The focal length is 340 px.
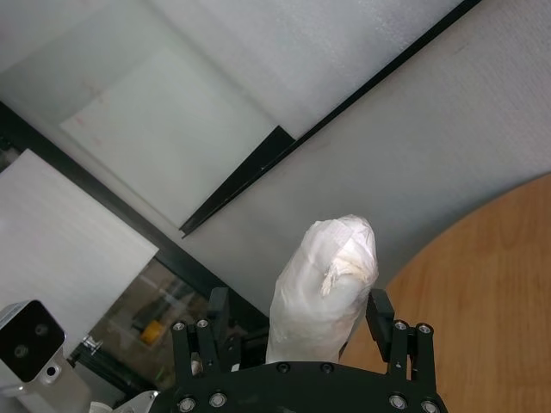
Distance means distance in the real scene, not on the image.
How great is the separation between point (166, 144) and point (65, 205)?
4.351 ft

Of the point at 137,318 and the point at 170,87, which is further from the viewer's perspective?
the point at 137,318

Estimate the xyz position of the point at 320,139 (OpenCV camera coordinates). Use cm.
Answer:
(8.7, -13.2, 65.1)

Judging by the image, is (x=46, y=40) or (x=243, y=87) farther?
(x=46, y=40)

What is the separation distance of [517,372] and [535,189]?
0.248 metres

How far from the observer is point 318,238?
14.8 centimetres

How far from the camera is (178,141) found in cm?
102.6

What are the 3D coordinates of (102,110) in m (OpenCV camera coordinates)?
(-0.614, -0.347, 1.194)

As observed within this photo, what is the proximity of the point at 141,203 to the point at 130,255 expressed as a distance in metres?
0.394

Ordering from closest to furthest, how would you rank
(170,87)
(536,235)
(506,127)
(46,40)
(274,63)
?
(536,235), (506,127), (274,63), (170,87), (46,40)

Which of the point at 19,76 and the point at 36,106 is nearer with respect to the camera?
the point at 19,76

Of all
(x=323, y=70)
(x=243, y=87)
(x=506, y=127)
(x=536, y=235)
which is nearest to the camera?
(x=536, y=235)

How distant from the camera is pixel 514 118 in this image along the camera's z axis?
0.418 m

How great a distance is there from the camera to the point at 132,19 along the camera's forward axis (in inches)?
28.05

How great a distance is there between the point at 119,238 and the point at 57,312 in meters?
0.529

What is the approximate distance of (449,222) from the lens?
24.61 inches

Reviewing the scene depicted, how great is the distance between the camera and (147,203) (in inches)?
72.27

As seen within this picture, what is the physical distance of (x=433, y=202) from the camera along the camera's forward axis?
0.611 m

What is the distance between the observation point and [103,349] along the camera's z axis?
4.006m

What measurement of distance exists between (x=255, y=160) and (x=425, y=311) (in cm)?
52.4

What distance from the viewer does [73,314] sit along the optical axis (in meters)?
1.964

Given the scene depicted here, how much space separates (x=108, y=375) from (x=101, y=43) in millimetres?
4029

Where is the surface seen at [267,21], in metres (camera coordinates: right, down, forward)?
(-0.012, -0.269, 0.486)
